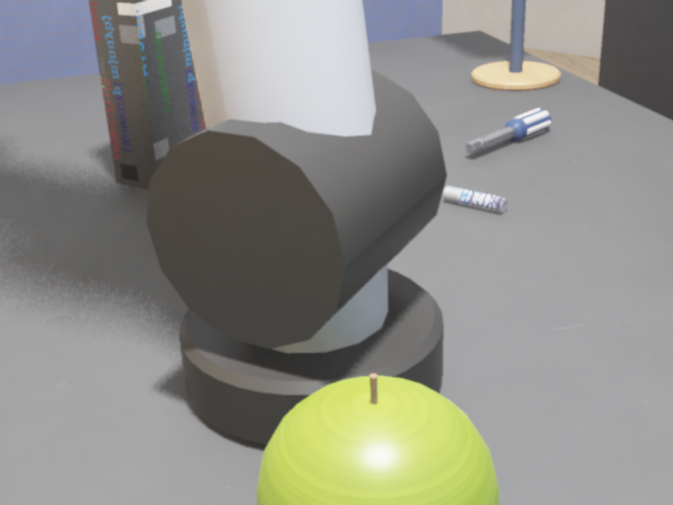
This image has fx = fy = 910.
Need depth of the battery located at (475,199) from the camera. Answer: 24.2 inches.
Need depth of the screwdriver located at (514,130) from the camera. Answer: 28.7 inches.
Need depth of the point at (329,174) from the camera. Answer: 13.5 inches.
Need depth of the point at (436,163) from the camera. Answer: 16.2 inches.
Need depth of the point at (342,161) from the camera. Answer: 13.9 inches.
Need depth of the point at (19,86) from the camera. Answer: 38.3 inches.
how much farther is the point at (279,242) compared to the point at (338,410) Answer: 2.4 inches.
